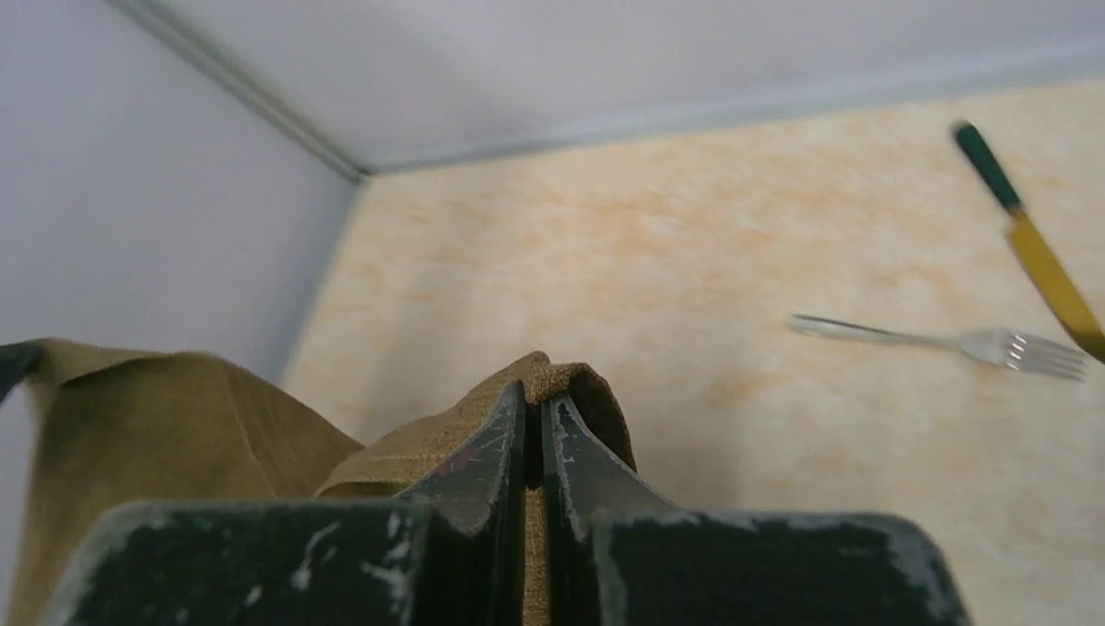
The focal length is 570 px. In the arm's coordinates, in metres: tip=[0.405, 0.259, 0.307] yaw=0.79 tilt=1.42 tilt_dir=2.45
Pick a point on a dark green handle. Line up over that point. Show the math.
Dark green handle: pixel (968, 137)
Where the gripper would land: (763, 543)
Gap right in the picture ~ 0.197 m
Gap up in the picture ~ 0.257 m
Picture right, in the arm's axes = (cos(yaw), sin(yaw)) = (cos(0.79), sin(0.79)) = (0.704, 0.710)
Picture up, in the arm's axes = (-sin(yaw), cos(yaw)) = (-0.710, 0.704)
Move = gap right * picture right + gap up * picture up = 0.197 * (0.704, 0.710) + 0.257 * (-0.710, 0.704) = (-0.044, 0.321) m
Target = tip + move = (0.405, 0.259) + (-0.044, 0.321) = (0.361, 0.580) m
Length of the move = sqrt((-0.044)**2 + 0.321**2) = 0.324 m
Already lined up (within 0.02 m)? 0.324 >= 0.02, so no
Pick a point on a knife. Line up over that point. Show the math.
Knife: pixel (1033, 253)
Where the gripper would land: (763, 543)
Gap right in the picture ~ 0.201 m
Gap up in the picture ~ 0.157 m
Picture right, in the arm's axes = (cos(yaw), sin(yaw)) = (cos(0.79), sin(0.79)) = (0.704, 0.710)
Picture up, in the arm's axes = (-sin(yaw), cos(yaw)) = (-0.710, 0.704)
Move = gap right * picture right + gap up * picture up = 0.201 * (0.704, 0.710) + 0.157 * (-0.710, 0.704) = (0.030, 0.253) m
Target = tip + move = (0.405, 0.259) + (0.030, 0.253) = (0.435, 0.512) m
Length of the move = sqrt(0.030**2 + 0.253**2) = 0.255 m
Already lined up (within 0.02 m)? 0.255 >= 0.02, so no
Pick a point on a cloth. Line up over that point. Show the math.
Cloth: pixel (163, 427)
Where the gripper would land: (763, 543)
Gap right in the picture ~ -0.254 m
Gap up in the picture ~ 0.044 m
Picture right, in the arm's axes = (cos(yaw), sin(yaw)) = (cos(0.79), sin(0.79)) = (0.704, 0.710)
Picture up, in the arm's axes = (-sin(yaw), cos(yaw)) = (-0.710, 0.704)
Move = gap right * picture right + gap up * picture up = -0.254 * (0.704, 0.710) + 0.044 * (-0.710, 0.704) = (-0.210, -0.149) m
Target = tip + move = (0.405, 0.259) + (-0.210, -0.149) = (0.195, 0.110) m
Length of the move = sqrt((-0.210)**2 + (-0.149)**2) = 0.257 m
Already lined up (within 0.02 m)? 0.257 >= 0.02, so no
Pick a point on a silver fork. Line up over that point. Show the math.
Silver fork: pixel (1006, 348)
Where the gripper would land: (763, 543)
Gap right in the picture ~ 0.167 m
Gap up in the picture ~ 0.100 m
Picture right, in the arm's axes = (cos(yaw), sin(yaw)) = (cos(0.79), sin(0.79)) = (0.704, 0.710)
Picture up, in the arm's axes = (-sin(yaw), cos(yaw)) = (-0.710, 0.704)
Move = gap right * picture right + gap up * picture up = 0.167 * (0.704, 0.710) + 0.100 * (-0.710, 0.704) = (0.047, 0.189) m
Target = tip + move = (0.405, 0.259) + (0.047, 0.189) = (0.452, 0.448) m
Length of the move = sqrt(0.047**2 + 0.189**2) = 0.195 m
Already lined up (within 0.02 m)? 0.195 >= 0.02, so no
